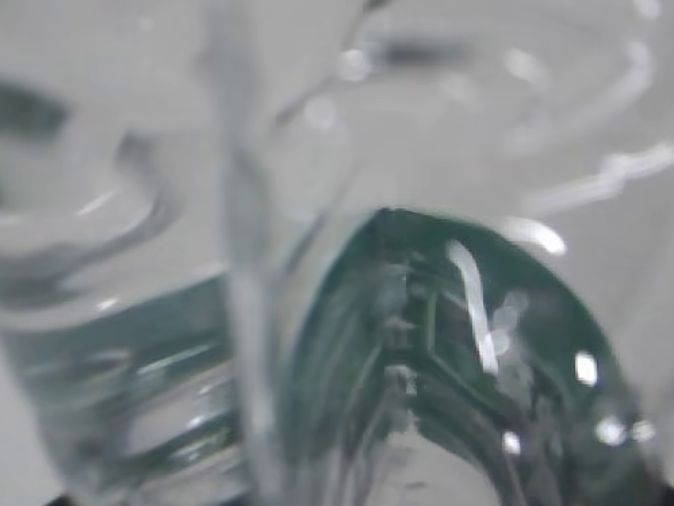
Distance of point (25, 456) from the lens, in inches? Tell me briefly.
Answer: Point (25, 456) is at a depth of 13 inches.
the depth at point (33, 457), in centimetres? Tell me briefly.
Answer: The range from the camera to point (33, 457) is 35 centimetres.
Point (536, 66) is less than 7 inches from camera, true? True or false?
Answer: False.
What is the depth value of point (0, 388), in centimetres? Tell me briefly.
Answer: Measured from the camera, point (0, 388) is 32 centimetres away.
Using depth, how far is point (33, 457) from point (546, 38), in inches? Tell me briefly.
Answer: A string stretched from point (33, 457) to point (546, 38) would measure 13 inches.
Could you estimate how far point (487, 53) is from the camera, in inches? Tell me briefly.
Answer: The z-distance from the camera to point (487, 53) is 12 inches.
